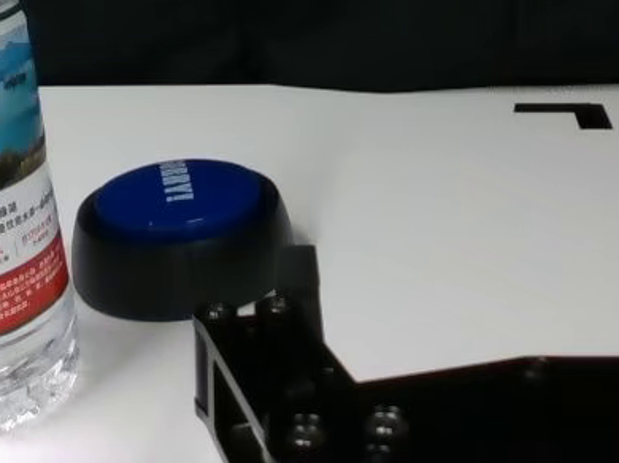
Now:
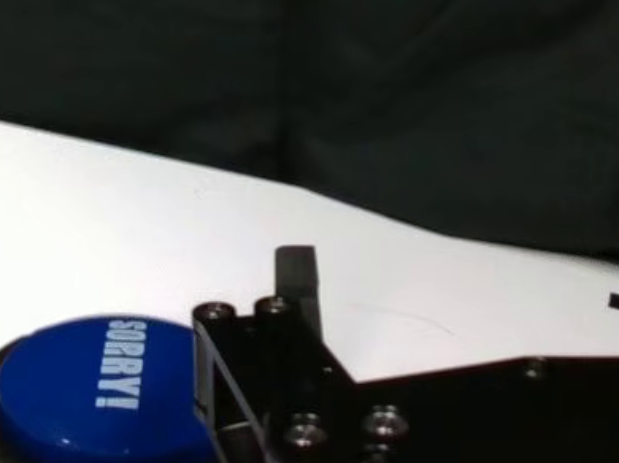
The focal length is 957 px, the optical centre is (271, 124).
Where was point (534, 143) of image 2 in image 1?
[438, 5]
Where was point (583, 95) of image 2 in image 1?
out of view
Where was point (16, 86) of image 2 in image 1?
hidden
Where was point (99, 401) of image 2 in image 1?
[168, 199]
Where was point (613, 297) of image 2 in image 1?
[517, 105]
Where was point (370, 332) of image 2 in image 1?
[341, 160]
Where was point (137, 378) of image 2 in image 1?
[188, 183]
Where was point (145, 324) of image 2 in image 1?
[182, 160]
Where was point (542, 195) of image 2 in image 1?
[452, 44]
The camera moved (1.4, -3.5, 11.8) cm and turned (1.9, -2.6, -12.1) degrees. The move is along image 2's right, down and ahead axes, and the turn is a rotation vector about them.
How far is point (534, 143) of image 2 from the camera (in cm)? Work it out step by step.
Match in image 1: (438, 5)
Lens distortion: small
Without the rotation = (438, 5) rotated by (-1.9, 2.6, 12.1) degrees = (500, 78)
Parallax in y = 78 - 143 = -65 px
Pixels from centre = 78 - 124 = -46 px
Depth = (focal length * move down - pixels from centre * move ahead) / parallax = (957 * (-3.5) - (-46) * 11.8) / (-65) = (-3349.5 - (-542.8)) / (-65) = -2806.7 / (-65) = 43.2 cm
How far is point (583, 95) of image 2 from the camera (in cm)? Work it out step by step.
Match in image 1: out of view, so can't triangulate
Depth: about 41.7 cm
